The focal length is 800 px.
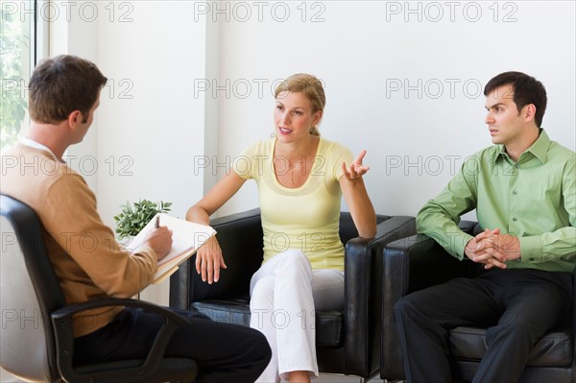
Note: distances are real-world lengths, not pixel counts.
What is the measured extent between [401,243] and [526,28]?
1.25 metres

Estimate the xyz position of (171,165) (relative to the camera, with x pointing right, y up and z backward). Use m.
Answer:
(-0.60, 0.13, -4.11)

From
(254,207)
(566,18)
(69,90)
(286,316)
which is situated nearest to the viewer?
(69,90)

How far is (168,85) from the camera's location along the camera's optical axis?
13.4 ft

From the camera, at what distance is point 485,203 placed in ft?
10.7

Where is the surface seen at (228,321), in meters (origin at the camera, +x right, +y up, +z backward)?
(-0.24, -0.52, -3.20)

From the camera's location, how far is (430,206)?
3.32 m

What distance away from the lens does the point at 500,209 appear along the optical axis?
3.26m

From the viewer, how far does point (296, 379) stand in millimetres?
2883

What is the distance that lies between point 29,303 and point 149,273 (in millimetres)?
321

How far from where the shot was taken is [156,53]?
161 inches

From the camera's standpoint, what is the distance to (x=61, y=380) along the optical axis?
7.27 feet

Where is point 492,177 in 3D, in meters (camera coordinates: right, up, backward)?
(0.84, 0.06, -3.28)

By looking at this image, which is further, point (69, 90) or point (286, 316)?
point (286, 316)

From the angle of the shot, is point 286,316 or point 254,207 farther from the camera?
point 254,207

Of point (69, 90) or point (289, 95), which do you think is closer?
point (69, 90)

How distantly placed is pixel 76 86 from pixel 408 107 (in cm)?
208

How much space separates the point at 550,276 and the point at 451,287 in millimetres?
377

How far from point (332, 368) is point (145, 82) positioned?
1.86 m

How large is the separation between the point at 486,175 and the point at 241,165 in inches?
40.8

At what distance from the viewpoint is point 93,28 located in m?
4.15

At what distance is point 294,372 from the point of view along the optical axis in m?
2.88

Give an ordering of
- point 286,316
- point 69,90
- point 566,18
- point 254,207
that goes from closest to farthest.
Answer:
1. point 69,90
2. point 286,316
3. point 566,18
4. point 254,207
